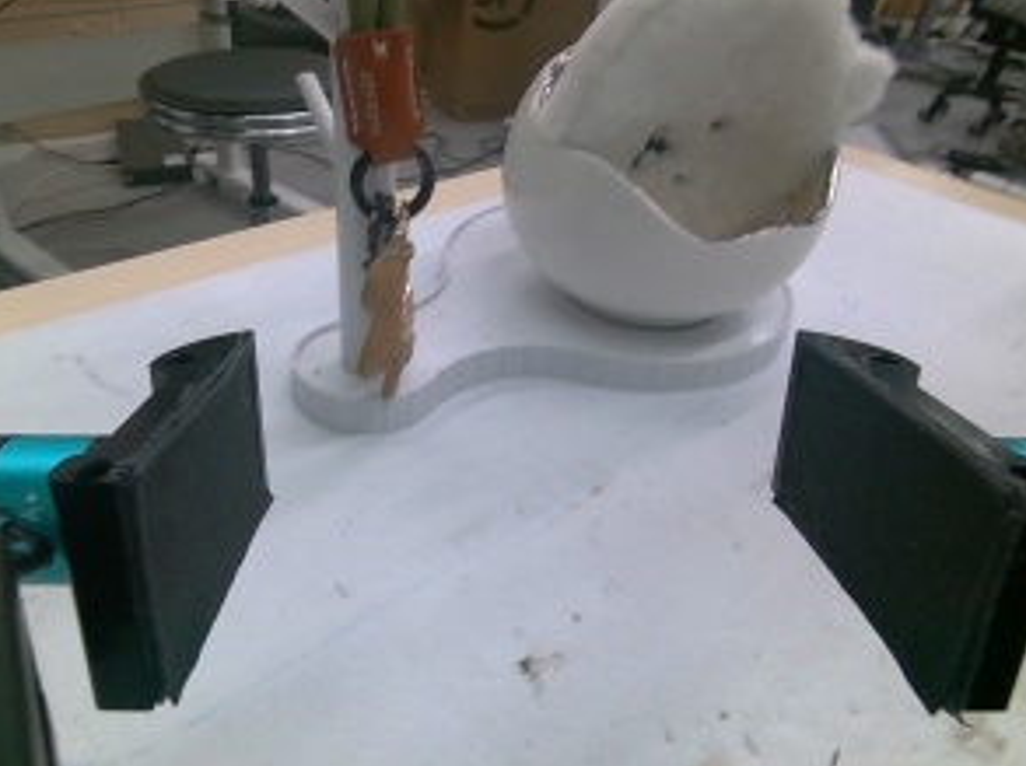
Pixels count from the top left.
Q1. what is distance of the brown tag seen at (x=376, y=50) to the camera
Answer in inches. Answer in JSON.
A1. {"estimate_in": 8.7}

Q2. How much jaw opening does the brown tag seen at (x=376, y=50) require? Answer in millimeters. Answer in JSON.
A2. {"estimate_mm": 21}

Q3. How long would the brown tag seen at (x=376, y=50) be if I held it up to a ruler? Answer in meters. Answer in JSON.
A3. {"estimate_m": 0.037}

